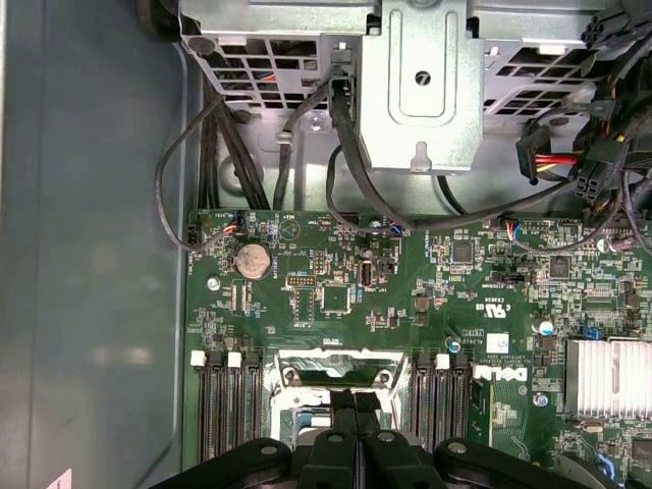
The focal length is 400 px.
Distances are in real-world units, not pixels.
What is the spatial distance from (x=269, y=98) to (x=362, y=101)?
0.090 m

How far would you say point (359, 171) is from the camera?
168 mm

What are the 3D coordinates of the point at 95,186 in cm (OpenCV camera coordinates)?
(-8.5, -2.3, 14.8)

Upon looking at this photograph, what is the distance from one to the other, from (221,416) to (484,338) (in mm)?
161

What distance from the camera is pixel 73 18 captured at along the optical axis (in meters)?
0.131

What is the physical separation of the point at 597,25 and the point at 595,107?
0.029 meters

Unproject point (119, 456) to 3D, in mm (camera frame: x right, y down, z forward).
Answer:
(-88, 88, 169)

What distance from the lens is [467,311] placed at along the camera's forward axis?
9.35 inches

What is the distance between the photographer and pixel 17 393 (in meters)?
0.113

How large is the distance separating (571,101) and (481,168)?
0.058m

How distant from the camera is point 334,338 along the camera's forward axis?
0.238 metres

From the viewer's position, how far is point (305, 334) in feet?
0.779

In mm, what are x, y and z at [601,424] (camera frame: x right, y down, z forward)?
(162, 103, 235)

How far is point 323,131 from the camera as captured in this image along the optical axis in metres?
0.252

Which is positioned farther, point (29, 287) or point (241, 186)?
point (241, 186)

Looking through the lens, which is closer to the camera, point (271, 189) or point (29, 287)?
point (29, 287)

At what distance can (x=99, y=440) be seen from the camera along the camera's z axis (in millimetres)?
154

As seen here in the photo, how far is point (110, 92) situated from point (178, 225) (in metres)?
0.087

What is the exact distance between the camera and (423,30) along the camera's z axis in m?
0.157

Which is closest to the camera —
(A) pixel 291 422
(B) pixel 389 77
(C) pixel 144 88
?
(B) pixel 389 77

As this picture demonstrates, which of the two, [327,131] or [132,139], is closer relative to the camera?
[132,139]

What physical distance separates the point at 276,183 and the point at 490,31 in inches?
5.56

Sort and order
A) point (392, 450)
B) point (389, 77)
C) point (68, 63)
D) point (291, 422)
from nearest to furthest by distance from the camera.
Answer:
point (392, 450) < point (68, 63) < point (389, 77) < point (291, 422)
